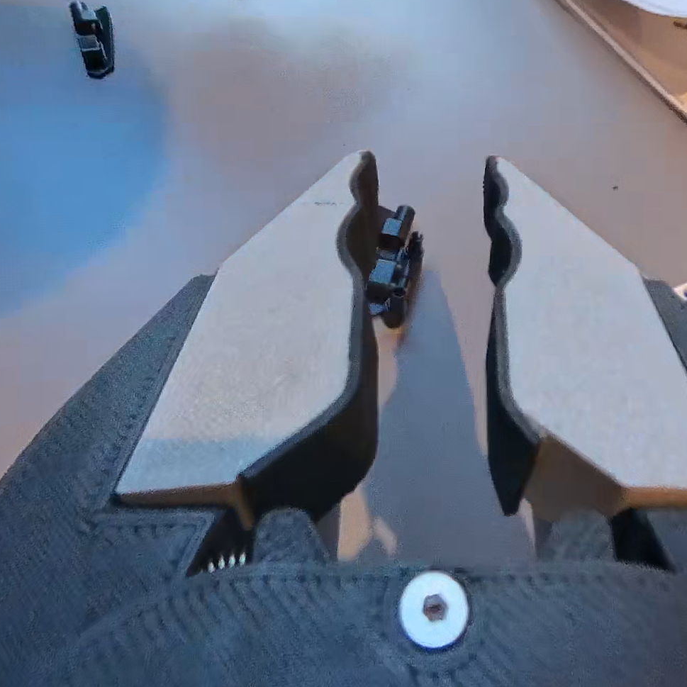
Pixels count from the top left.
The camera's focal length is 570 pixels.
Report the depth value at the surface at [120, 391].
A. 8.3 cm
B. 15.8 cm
A
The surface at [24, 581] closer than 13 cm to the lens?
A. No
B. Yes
B
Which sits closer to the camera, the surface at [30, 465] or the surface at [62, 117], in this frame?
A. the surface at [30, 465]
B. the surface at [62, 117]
A
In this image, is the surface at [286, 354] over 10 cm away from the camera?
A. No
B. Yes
A
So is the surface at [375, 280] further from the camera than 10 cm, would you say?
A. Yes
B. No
A
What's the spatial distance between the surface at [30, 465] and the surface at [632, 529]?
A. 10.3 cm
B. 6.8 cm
B
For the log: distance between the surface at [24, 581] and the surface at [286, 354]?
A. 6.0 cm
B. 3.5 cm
B
